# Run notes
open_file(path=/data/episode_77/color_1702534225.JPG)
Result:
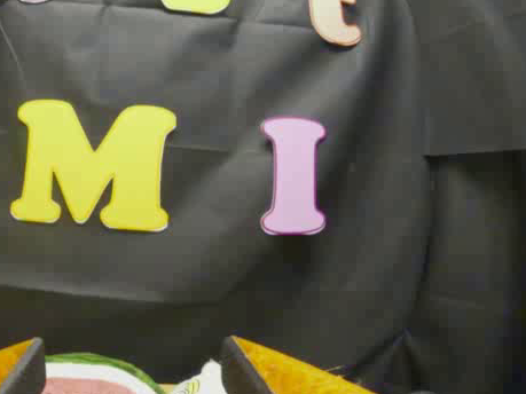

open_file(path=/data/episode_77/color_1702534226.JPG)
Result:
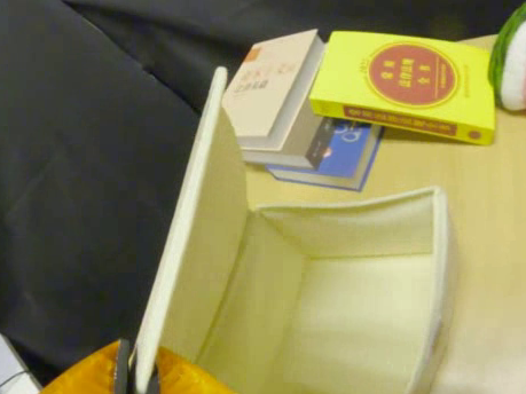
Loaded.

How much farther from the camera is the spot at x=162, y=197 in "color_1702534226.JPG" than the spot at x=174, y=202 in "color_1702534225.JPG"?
23 cm
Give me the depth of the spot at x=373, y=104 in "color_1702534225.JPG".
95 cm
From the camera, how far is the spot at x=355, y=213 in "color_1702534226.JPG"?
36 cm
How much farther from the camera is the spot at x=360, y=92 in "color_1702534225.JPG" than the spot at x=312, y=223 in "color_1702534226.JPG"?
52 cm
